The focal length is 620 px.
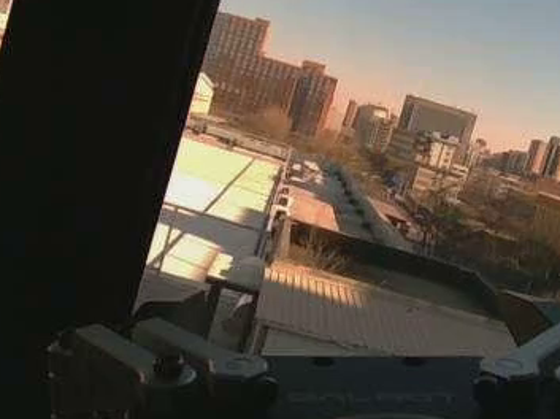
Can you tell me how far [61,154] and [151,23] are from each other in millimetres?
116

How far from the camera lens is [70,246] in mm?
471

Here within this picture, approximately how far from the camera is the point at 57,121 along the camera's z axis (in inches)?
17.93

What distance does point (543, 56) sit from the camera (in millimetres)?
492

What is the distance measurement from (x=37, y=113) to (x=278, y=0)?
0.663ft

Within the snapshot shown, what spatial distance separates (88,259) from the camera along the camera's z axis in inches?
18.63

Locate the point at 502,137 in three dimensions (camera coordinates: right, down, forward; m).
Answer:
(0.195, -0.063, 0.530)

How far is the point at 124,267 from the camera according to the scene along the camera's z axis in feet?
1.56

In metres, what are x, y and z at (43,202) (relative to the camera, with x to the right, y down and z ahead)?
(-0.172, -0.006, 0.466)

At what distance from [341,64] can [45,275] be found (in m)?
0.28

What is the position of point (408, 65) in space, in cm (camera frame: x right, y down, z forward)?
(10.7, -11.9, 50.1)

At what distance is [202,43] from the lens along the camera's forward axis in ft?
1.51

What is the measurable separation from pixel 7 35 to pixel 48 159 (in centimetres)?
9.3

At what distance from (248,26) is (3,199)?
0.23 metres

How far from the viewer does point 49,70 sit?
45.0cm

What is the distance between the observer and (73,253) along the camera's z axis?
47.2cm

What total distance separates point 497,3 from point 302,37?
162 millimetres

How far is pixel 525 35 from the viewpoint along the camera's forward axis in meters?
0.49
